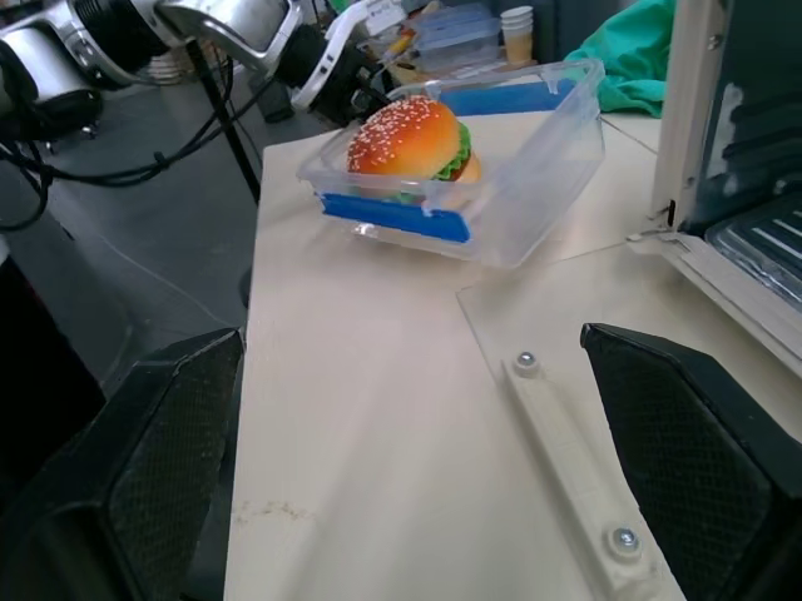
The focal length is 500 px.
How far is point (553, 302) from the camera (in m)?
0.331
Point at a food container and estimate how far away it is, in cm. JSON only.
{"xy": [453, 224], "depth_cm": 30.9}
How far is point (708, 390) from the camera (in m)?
0.068
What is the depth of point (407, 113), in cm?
35.3
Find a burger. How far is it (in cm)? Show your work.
Pixel: (414, 138)
Edge pixels: (358, 131), (470, 141)
Apparent size = sqrt((470 - 358)**2 + (141 - 131)**2) = 112 px
Physical size ~ 8.4 cm
Distance = focal length * physical size / apparent size = 500 * 8.4 / 112 = 37.5 cm
